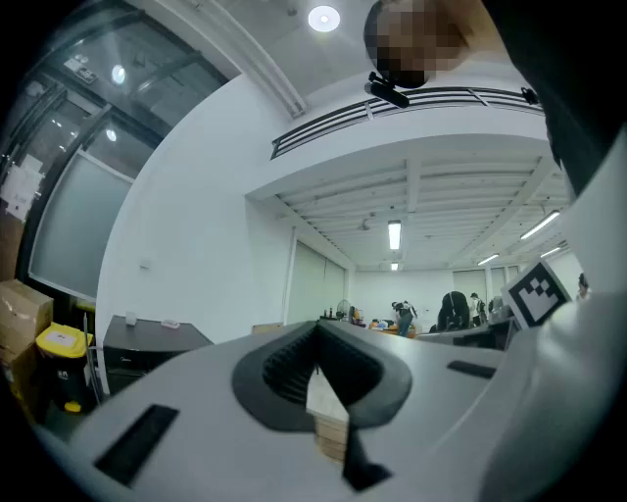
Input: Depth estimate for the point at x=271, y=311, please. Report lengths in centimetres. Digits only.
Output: 193.0
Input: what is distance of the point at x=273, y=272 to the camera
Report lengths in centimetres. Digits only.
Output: 203.2
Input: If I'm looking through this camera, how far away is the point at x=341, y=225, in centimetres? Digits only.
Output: 265.3
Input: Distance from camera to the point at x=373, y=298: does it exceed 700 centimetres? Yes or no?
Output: no
